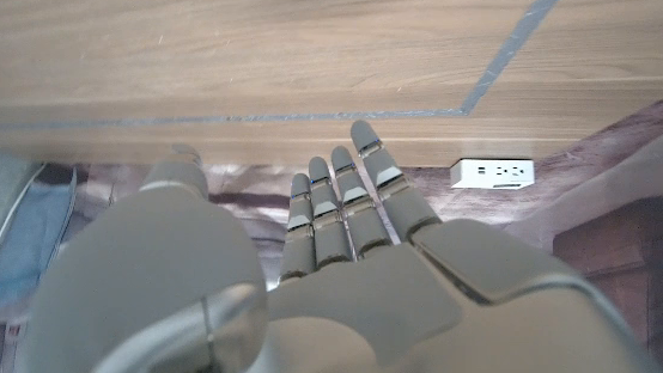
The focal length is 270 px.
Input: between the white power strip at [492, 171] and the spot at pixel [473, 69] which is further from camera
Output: The white power strip at [492, 171]
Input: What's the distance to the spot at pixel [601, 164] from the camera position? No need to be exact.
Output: ~22 inches
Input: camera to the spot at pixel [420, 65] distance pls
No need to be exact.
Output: ~12 inches
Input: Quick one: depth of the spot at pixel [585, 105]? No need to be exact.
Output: ~15 inches
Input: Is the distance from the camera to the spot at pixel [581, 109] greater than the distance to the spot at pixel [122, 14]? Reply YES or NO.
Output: YES
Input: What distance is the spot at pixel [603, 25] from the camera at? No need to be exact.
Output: ~10 inches
